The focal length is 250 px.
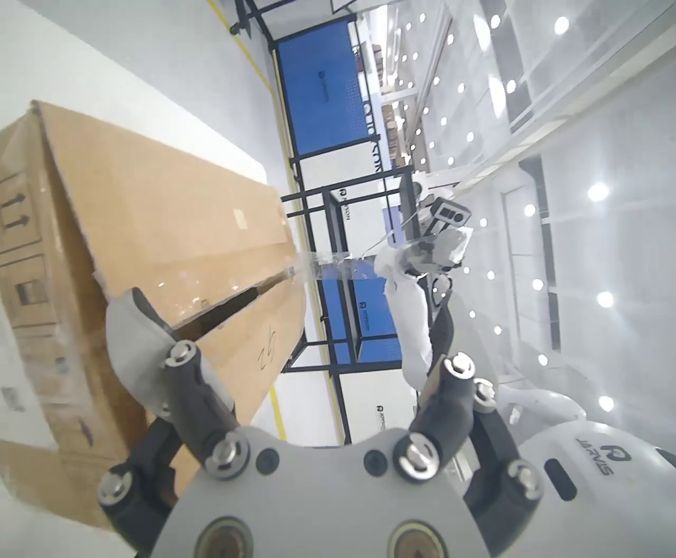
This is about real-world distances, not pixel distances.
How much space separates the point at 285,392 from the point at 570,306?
461.9cm

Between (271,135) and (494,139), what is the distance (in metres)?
3.609

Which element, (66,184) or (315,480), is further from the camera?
(66,184)

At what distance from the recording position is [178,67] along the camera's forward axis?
1.361 meters

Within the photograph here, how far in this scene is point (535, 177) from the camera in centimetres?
394.5

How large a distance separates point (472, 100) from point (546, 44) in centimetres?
119.0

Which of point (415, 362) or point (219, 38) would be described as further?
point (219, 38)

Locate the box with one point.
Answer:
(159, 211)

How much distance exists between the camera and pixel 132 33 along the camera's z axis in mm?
1055

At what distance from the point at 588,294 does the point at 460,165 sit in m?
2.951

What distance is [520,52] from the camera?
3.161 m

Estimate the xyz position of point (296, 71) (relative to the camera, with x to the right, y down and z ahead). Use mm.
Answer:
(-331, -2598, 2992)

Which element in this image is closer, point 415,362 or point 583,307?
point 415,362

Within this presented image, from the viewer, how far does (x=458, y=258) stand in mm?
377

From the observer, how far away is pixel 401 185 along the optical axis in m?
1.072

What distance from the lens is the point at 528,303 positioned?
169.46 inches

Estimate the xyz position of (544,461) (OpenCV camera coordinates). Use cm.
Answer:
(32.6, 26.2, 34.2)

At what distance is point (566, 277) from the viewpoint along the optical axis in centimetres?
383.2
